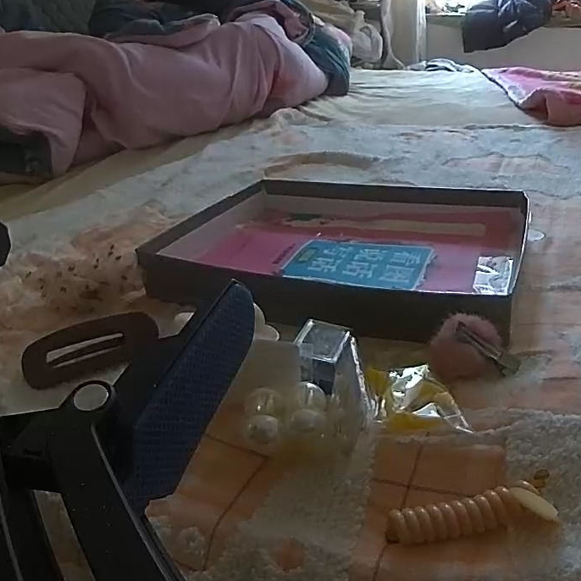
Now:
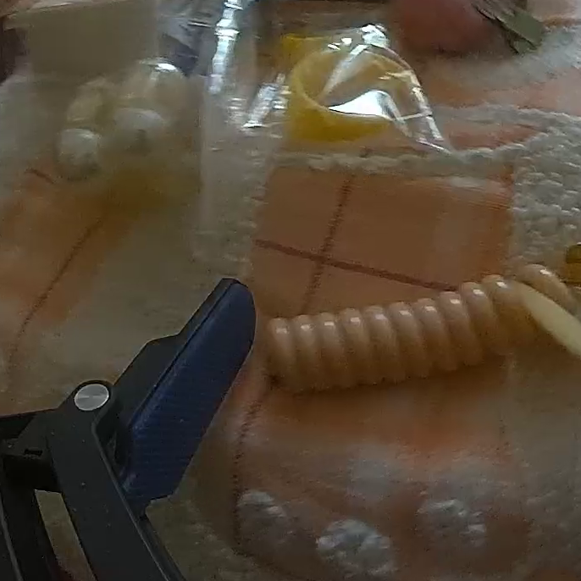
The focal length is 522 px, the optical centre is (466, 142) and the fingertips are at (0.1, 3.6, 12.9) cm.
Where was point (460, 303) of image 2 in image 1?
[484, 498]
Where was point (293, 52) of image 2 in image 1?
[378, 379]
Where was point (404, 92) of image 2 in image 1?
[446, 403]
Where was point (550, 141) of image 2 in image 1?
[524, 424]
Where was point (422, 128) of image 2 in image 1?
[457, 421]
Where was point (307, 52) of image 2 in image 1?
[389, 381]
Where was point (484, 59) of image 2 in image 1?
[485, 380]
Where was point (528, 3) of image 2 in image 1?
[509, 343]
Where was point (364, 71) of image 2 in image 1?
[423, 393]
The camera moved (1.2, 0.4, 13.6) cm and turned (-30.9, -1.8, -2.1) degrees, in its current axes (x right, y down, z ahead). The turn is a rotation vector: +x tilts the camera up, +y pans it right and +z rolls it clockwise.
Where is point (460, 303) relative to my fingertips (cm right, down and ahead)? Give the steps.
Match in image 1: (484, 498)
Lens distortion: too large to triangulate
Depth ≈ 10.4 cm
Right of the camera = (x − centre x) × depth / focal length = (460 − 466) × 10.4 / 522 = -0.1 cm
Down from the camera = (y − centre y) × depth / focal length = (303 − 142) × 10.4 / 522 = 3.2 cm
From the fingertips = (right, down, depth) − fingertips = (-0.1, 3.2, 10.4) − (0.1, 3.6, 12.9) = (-0.2, -0.4, -2.5) cm
Between the fingers? yes
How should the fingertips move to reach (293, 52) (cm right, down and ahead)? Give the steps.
Match in image 1: (378, 379)
Lens distortion: large, but it has little effect on this depth
Corrected for the turn = (378, 379) rotated by (30.9, 1.8, 2.1) degrees = (399, 80)
Parallax in x = 399 − 293 = 106 px
Pixels from centre = 399 − 466 = -67 px
Depth = (focal length × move right − pixels from centre × move ahead) / parallax = (522 × 1.2 − (-67) × 13.6) / 106 = (626.4 − (-911.2)) / 106 = 1537.6 / 106 = 14.5 cm
Right of the camera ≈ -5.1 cm
Down from the camera ≈ -2.6 cm
From the fingertips = (right, down, depth) − fingertips = (-5.1, -2.6, 14.5) − (0.1, 3.6, 12.9) = (-5.2, -6.2, 1.6) cm
Between the fingers? no
